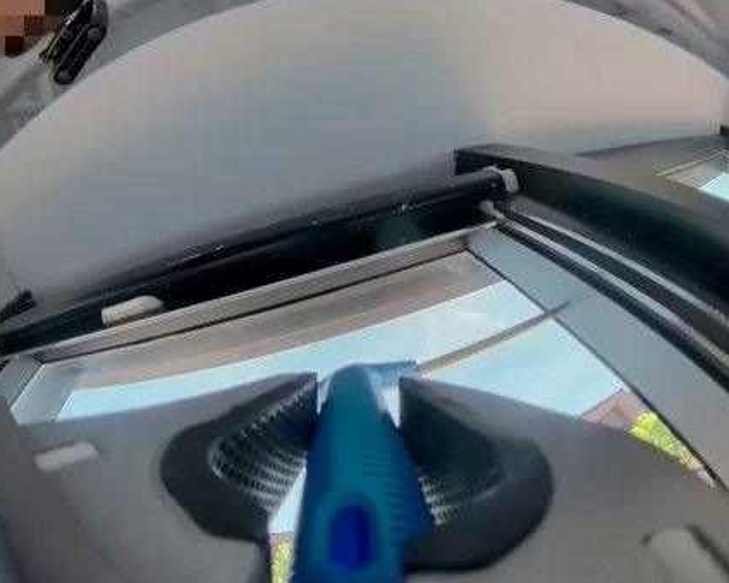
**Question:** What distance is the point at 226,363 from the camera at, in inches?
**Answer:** The camera is 11.5 inches from the point at 226,363.

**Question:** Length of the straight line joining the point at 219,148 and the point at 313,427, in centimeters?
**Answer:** roughly 31.2 centimeters

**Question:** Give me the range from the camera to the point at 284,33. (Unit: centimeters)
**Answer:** About 20.1 centimeters from the camera.

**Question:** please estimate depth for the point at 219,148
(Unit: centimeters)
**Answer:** 25.6 centimeters or so.

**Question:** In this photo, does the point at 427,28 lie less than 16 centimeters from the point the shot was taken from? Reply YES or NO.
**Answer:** NO

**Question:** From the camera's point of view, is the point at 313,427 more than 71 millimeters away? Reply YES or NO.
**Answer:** YES

